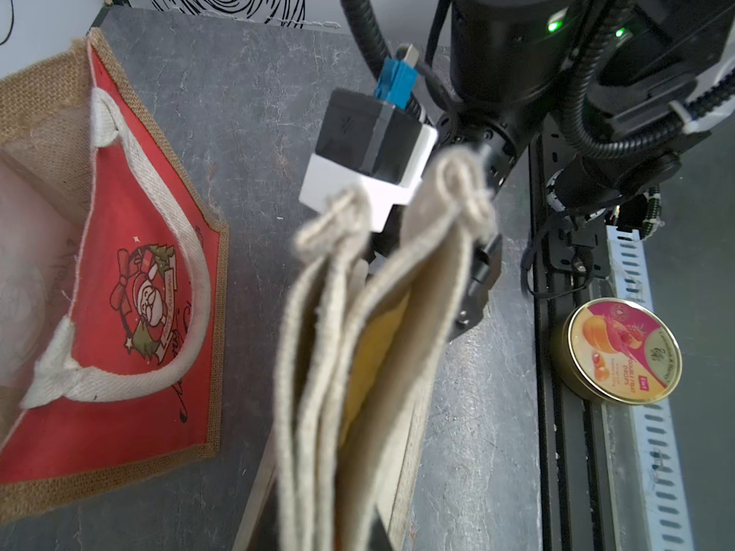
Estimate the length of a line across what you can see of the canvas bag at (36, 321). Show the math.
True size ≈ 23.1 cm
Edge pixels: (36, 64), (36, 512)
Size in the image = 512 − 64 = 448 px
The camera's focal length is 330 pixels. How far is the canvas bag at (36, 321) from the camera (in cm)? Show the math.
Depth = focal length × true size ÷ size in the image = 330 × 23.1 ÷ 448 = 17.0 cm
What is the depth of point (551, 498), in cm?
32.7
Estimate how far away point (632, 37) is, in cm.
18.7
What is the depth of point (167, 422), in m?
0.28
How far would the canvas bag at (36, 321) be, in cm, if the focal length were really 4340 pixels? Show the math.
Depth = focal length × true size ÷ size in the image = 4340 × 23.1 ÷ 448 = 223.8 cm
